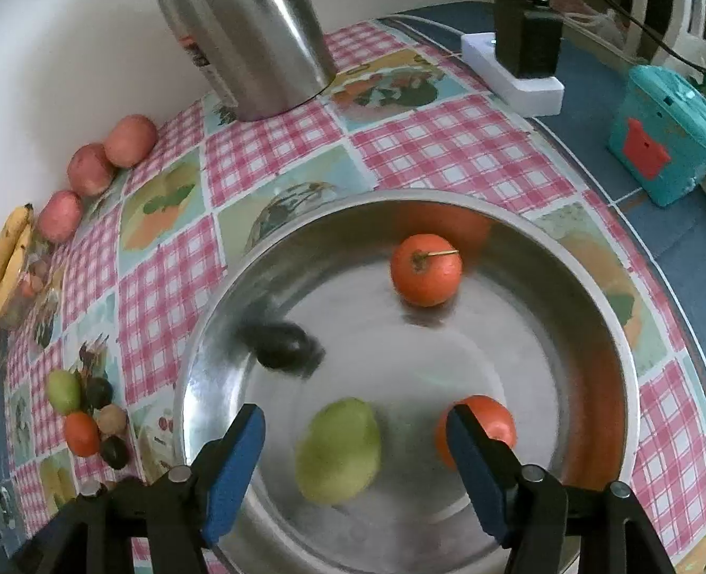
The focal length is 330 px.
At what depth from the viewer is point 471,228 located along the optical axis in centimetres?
15.7

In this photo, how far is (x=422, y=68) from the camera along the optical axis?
25.6cm

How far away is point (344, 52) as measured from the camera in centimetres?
30.7

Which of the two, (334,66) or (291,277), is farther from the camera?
(334,66)

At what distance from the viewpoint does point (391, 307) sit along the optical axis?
0.575 ft

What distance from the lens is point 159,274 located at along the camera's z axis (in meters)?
0.235

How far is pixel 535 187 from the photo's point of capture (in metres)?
0.182

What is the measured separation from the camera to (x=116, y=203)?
0.306m

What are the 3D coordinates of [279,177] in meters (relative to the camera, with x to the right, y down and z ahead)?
(-0.056, -0.085, 0.236)

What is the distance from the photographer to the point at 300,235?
17.3 cm

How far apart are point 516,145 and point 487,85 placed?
0.083 metres

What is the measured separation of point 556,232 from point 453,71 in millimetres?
188

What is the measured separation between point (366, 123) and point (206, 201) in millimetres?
145

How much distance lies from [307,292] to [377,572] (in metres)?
0.162

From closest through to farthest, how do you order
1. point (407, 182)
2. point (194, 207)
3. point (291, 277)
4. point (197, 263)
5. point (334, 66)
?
point (291, 277) < point (407, 182) < point (197, 263) < point (194, 207) < point (334, 66)

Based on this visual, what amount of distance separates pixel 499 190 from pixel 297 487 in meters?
0.213

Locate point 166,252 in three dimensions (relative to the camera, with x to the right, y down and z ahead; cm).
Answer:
(-15.7, -3.3, 24.2)

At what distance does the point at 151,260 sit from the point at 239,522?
0.724 ft

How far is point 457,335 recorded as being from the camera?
161 millimetres

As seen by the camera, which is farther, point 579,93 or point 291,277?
point 579,93

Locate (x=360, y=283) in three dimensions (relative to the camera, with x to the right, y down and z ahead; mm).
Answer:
(4, -2, 184)

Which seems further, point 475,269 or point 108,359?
point 108,359

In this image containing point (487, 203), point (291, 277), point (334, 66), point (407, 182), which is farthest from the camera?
point (334, 66)
